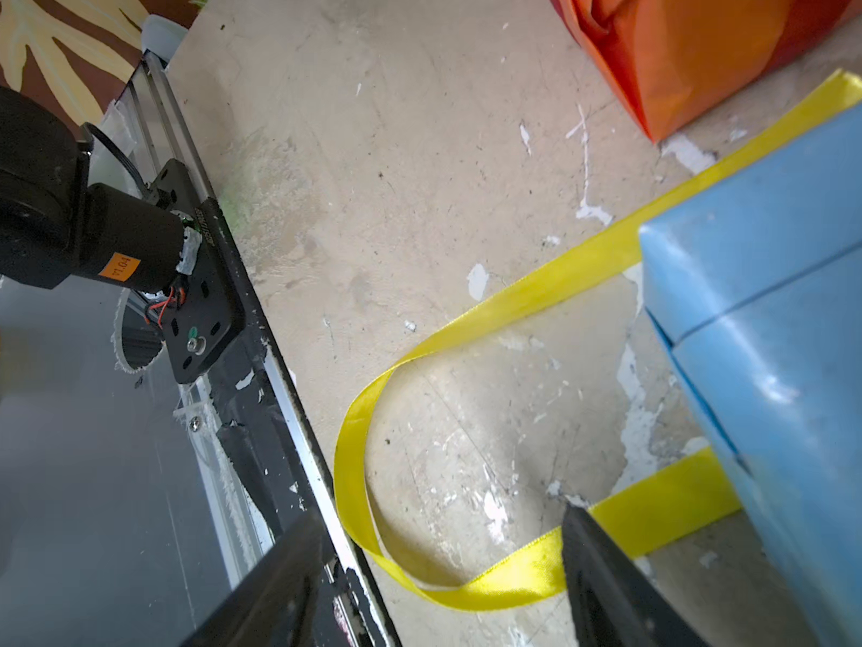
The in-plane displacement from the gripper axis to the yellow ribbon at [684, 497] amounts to 3.4 inches right and 0.8 inches down.
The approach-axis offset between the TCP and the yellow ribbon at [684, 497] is 1.1 inches.
